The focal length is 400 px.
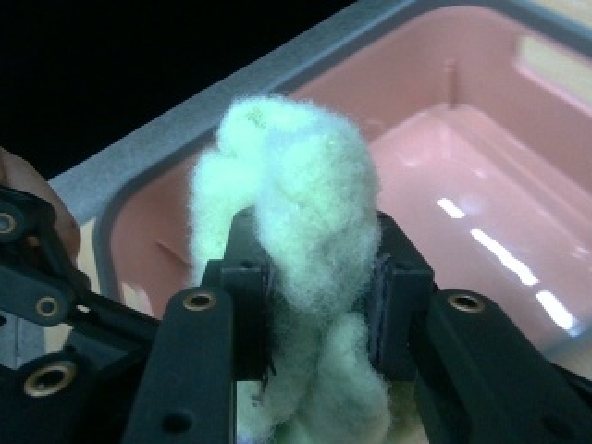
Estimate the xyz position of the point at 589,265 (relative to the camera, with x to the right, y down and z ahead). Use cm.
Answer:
(15.6, 2.3, 22.4)

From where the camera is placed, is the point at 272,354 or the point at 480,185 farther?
the point at 480,185

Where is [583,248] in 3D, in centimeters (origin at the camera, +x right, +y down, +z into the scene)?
(15.6, 1.5, 22.8)

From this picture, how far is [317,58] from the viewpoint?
0.813 ft

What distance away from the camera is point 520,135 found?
0.265 meters

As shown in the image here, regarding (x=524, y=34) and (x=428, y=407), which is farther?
(x=524, y=34)

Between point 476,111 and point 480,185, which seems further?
point 476,111

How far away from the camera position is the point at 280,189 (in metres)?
0.078

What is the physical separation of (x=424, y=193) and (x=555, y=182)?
0.243 ft

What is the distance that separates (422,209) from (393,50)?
10.3 centimetres

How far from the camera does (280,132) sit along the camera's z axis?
3.36 inches

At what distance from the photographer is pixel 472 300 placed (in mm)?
73

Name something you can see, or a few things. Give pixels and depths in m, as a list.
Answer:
- green glove (295, 174): 0.076 m
- pink tray (524, 185): 0.255 m

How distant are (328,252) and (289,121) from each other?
3.0 centimetres

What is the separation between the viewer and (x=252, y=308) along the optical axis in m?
0.074

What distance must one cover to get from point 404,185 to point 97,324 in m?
0.229

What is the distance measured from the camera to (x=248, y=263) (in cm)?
7.5

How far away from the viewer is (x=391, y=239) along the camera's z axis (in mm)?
88
